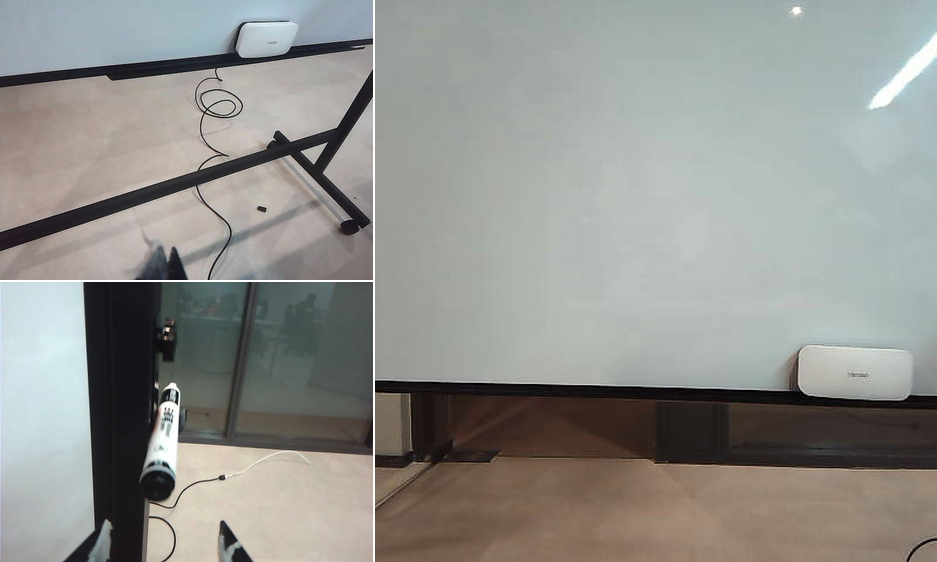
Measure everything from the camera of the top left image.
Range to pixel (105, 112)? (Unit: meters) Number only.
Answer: 1.450
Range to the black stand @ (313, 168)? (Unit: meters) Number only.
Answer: 1.169
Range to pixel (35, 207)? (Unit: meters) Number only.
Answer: 1.020
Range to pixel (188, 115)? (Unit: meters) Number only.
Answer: 1.506
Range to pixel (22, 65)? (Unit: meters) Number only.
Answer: 0.408
